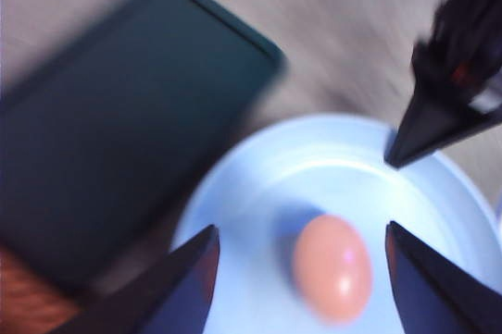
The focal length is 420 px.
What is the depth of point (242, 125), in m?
0.349
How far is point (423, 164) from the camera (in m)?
0.321
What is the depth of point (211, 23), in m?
0.387
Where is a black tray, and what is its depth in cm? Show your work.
Position in the image: (121, 124)
Opposite edges: (6, 246), (216, 2)
Size in the image = √((216 − 6)² + (246 − 2)²) = 322 px
Real size ≈ 25.6 cm
Distance = focal length × real size ÷ size in the image = 420 × 25.6 ÷ 322 = 33.4 cm
